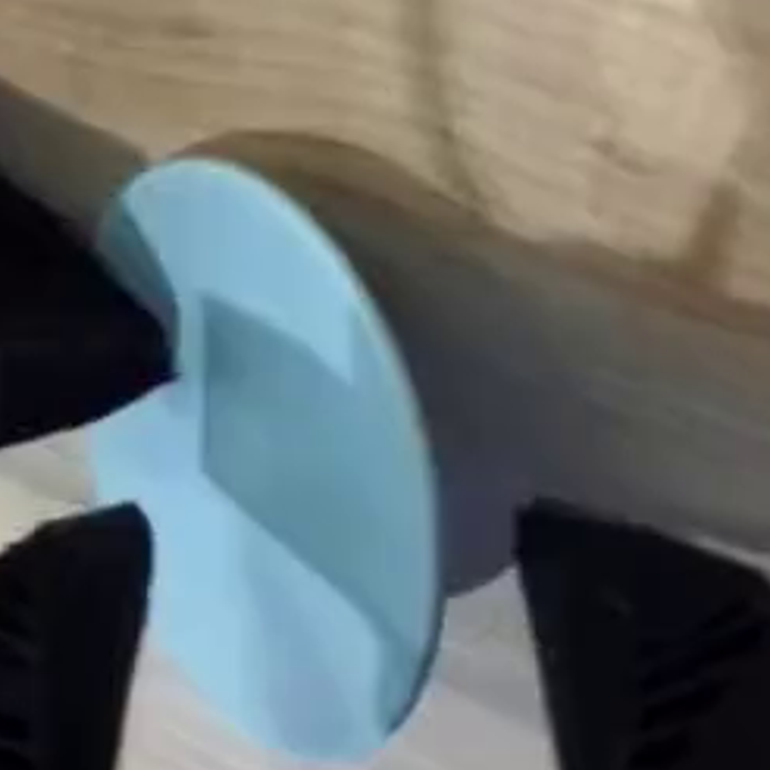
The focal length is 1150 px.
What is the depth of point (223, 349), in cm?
21.4
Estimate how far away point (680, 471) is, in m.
0.202
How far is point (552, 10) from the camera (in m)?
0.168
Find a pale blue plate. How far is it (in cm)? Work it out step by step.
Location: (270, 461)
Opposite edges: (152, 169), (371, 749)
Size in pixels = sqrt((371 - 152)**2 + (749 - 169)**2) = 620 px
Physical size ~ 11.2 cm
Distance = focal length * physical size / size in pixels = 1150 * 11.2 / 620 = 20.8 cm
